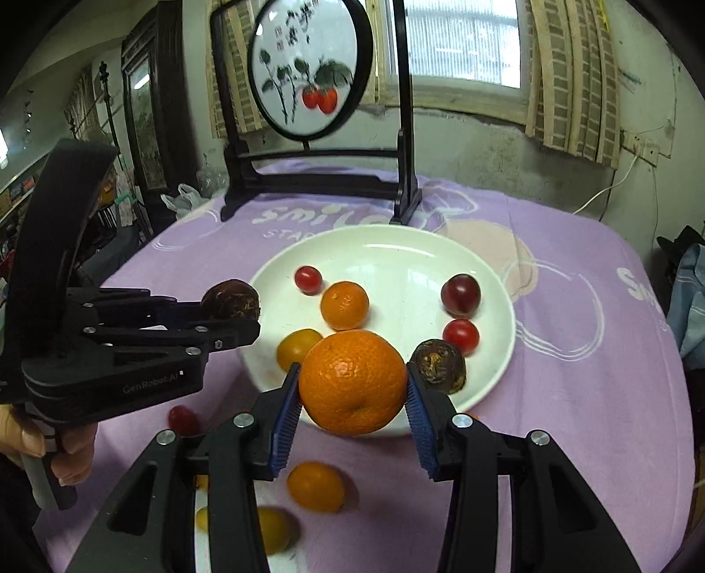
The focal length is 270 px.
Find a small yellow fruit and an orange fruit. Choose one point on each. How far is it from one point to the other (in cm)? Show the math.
Small yellow fruit: pixel (275, 528), depth: about 11.3 cm
Orange fruit: pixel (353, 374), depth: about 9.3 cm
Gap in the image plane: about 11.7 cm
Depth gap = 11.3 - 9.3 = 2.0 cm
Distance = sqrt(gap in the image plane^2 + depth gap^2) = sqrt(11.7^2 + 2.0^2) = 11.9 cm
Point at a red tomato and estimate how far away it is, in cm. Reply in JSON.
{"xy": [461, 333], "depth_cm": 20.5}
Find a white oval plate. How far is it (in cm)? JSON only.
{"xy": [402, 267], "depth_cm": 30.3}
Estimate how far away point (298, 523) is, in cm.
13.5
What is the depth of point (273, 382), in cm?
19.3
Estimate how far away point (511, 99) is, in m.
0.604
